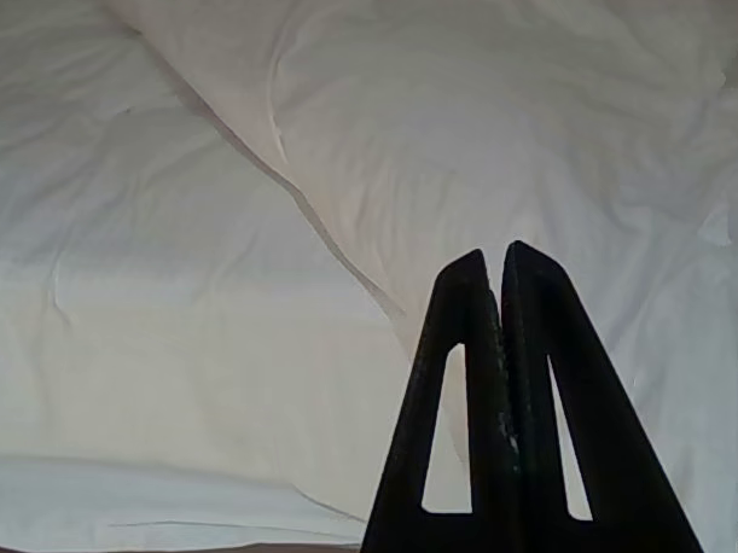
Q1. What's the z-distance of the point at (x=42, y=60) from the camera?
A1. 682 mm

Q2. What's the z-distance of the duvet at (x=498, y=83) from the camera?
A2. 455 mm

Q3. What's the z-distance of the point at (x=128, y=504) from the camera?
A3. 627 mm

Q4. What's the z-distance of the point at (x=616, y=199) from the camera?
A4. 415 mm

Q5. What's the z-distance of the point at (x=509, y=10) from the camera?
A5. 551 mm

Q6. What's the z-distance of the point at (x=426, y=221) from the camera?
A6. 412 mm

